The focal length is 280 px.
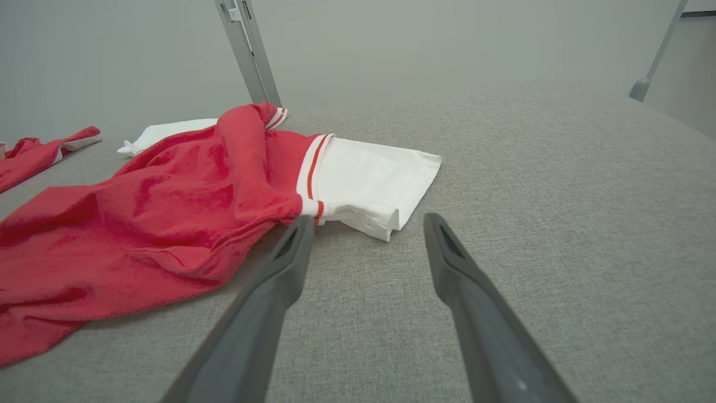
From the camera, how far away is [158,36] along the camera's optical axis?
62.2 centimetres

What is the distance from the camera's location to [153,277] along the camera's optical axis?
0.172m

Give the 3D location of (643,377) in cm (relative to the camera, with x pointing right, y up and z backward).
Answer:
(14.0, -8.6, -12.5)

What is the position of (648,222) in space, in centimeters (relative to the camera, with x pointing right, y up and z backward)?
(20.5, -1.5, -18.6)

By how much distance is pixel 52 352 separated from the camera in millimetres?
166

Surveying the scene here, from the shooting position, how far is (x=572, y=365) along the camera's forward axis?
0.435ft

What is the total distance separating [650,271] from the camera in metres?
0.161

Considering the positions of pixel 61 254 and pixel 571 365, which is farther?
pixel 61 254

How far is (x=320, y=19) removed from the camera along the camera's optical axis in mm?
606

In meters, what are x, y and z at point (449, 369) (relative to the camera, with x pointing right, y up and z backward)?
(0.047, -0.085, -0.138)

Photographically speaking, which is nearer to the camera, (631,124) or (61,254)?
(61,254)

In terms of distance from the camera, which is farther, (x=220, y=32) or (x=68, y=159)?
(x=220, y=32)

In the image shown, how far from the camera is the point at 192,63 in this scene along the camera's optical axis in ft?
2.173

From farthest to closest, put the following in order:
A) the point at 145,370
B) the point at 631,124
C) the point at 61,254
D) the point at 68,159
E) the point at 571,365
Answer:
the point at 68,159
the point at 631,124
the point at 61,254
the point at 145,370
the point at 571,365

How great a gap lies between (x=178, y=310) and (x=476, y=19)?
74.8cm

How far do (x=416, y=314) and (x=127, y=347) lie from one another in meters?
0.176

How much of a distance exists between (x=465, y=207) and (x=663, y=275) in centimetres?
12.3

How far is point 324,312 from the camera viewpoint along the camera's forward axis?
0.539 feet

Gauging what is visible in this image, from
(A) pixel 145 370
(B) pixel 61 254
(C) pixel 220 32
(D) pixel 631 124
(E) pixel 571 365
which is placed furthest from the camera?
(C) pixel 220 32

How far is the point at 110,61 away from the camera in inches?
25.71

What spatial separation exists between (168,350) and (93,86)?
874 mm

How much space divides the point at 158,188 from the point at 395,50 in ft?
1.972

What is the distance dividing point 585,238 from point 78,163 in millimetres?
576
